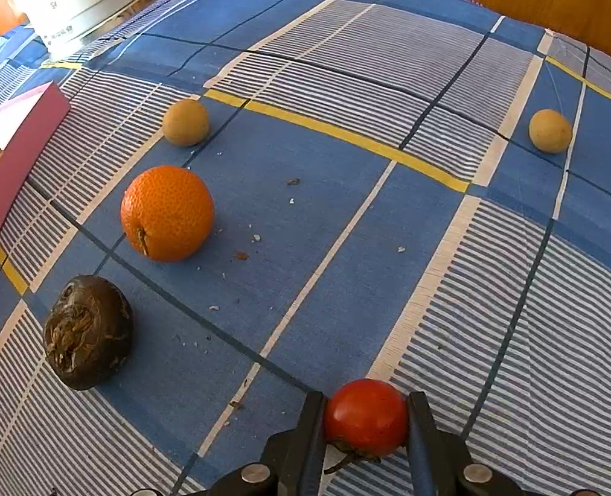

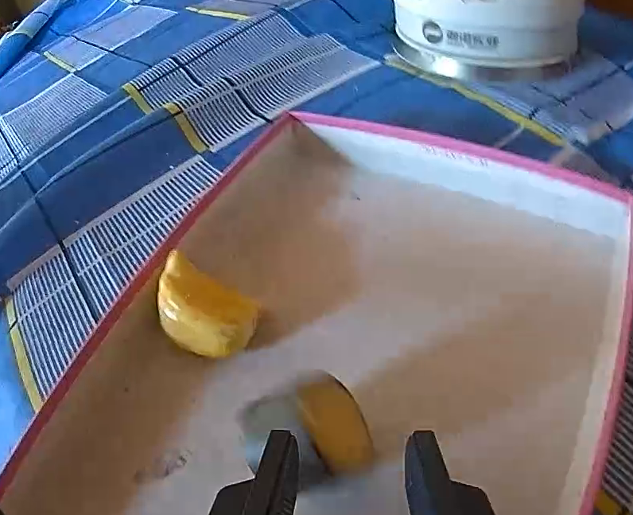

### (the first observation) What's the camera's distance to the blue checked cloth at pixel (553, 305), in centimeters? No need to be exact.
I'd say 12 cm.

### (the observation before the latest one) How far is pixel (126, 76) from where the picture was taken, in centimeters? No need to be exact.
I'd estimate 25 cm.

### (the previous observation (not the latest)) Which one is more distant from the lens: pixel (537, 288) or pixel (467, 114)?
That would be pixel (467, 114).

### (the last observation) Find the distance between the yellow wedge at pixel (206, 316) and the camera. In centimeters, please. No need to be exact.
19 cm or so.

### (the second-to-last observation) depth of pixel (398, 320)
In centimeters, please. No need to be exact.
Roughly 13 cm from the viewpoint.

